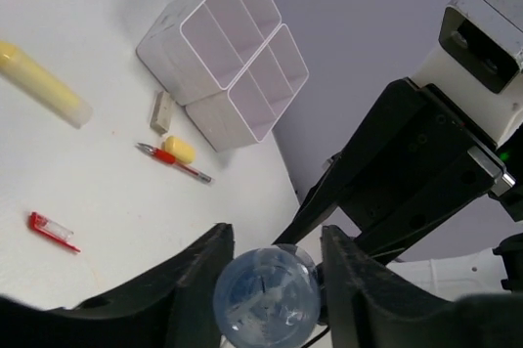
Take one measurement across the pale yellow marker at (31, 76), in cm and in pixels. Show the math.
Real size ≈ 2.3 cm
Opposite edges: (23, 86), (40, 66)
Size in pixels = sqrt((40 - 23)^2 + (86 - 66)^2) = 26 px
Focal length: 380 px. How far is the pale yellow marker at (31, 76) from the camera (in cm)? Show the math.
Depth = focal length * real size / size in pixels = 380 * 2.3 / 26 = 33.6 cm
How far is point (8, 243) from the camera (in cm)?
28.2
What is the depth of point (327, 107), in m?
0.78
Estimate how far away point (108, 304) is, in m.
0.07
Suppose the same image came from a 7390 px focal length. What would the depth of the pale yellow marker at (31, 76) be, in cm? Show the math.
Depth = focal length * real size / size in pixels = 7390 * 2.3 / 26 = 653.7 cm
